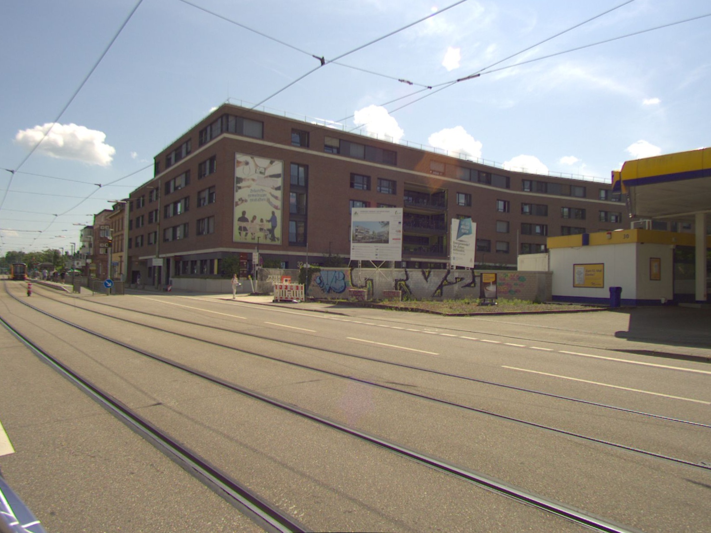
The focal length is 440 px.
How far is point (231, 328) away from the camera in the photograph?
12245 millimetres

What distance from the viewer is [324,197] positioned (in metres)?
47.4

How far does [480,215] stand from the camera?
61.2m

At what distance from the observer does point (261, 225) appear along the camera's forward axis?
43.5 metres

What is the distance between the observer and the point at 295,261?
45.4m

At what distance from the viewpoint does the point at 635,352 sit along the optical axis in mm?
10743

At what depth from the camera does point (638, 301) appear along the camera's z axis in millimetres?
20752

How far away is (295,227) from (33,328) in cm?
3500

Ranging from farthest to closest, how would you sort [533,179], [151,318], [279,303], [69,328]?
[533,179], [279,303], [151,318], [69,328]

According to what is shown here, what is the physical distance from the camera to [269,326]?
13.1 meters

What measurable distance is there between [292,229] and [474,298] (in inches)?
1084

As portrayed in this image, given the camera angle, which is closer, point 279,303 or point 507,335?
point 507,335

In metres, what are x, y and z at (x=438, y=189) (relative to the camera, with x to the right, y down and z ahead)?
(10.75, -9.66, 57.71)

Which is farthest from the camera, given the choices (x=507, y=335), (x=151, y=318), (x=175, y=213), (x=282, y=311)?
(x=175, y=213)

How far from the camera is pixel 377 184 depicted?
170ft

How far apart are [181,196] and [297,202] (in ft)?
48.4

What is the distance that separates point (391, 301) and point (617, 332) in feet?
40.7

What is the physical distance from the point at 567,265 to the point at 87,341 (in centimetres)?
2284

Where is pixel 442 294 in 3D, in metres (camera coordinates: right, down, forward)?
(5.04, 1.59, 25.92)

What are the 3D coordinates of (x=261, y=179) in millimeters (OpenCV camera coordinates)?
(-9280, -8395, 43542)

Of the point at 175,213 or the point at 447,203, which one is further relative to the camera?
the point at 447,203

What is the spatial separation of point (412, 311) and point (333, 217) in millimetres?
29043

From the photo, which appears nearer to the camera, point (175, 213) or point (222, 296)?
point (222, 296)
